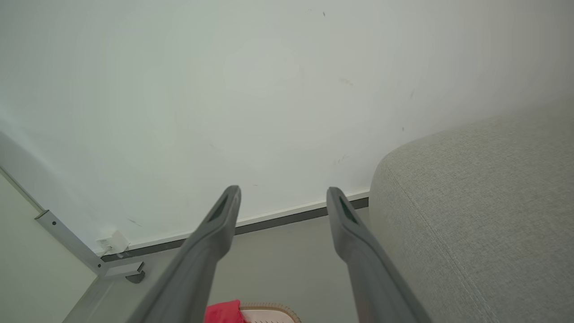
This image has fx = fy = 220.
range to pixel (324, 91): 57.4 centimetres
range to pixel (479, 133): 32.7 centimetres
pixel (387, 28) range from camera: 49.3 centimetres
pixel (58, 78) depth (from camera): 58.3 centimetres
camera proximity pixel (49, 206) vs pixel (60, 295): Pixel (60, 295)
